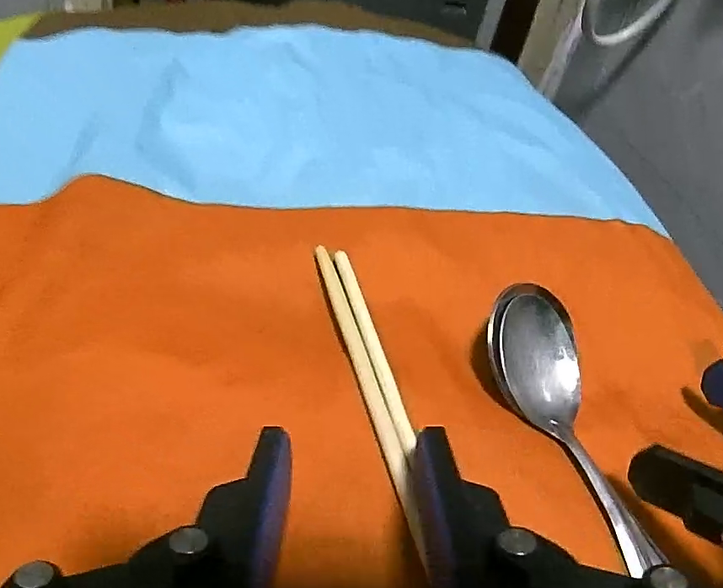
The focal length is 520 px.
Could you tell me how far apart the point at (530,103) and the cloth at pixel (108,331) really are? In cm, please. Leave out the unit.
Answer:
28.0
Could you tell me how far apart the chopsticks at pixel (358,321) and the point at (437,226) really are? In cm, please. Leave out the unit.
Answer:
6.4
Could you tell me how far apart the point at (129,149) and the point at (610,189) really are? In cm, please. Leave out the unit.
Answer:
24.0
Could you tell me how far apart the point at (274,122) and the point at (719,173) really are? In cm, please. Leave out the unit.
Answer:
72.3
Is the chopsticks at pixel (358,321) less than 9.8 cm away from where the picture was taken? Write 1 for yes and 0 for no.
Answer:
0
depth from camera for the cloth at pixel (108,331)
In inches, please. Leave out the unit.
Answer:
5.3
